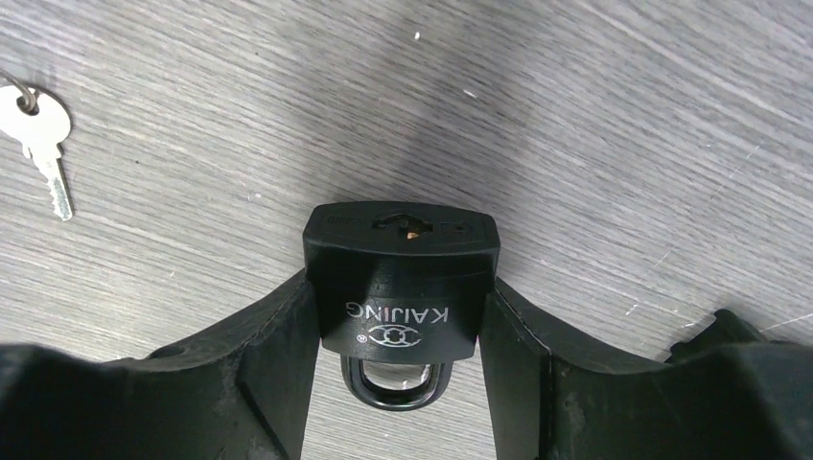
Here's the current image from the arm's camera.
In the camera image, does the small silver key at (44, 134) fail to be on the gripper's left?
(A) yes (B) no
(B) no

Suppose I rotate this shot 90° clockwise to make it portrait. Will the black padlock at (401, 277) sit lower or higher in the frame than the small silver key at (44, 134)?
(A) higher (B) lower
(B) lower

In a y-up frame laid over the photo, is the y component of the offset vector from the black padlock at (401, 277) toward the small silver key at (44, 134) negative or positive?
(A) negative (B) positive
(B) positive

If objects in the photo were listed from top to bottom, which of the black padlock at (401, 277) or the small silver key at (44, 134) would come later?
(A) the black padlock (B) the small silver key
(A) the black padlock

